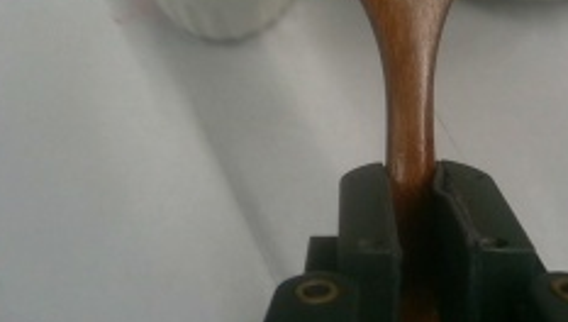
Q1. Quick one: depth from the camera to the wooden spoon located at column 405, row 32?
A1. It's about 92 millimeters away.

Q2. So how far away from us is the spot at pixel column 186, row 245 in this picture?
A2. The spot at pixel column 186, row 245 sits about 215 millimeters away.

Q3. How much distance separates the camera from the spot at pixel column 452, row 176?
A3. Estimated at 89 millimeters.

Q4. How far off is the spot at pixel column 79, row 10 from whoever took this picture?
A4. Looks like 258 millimeters.

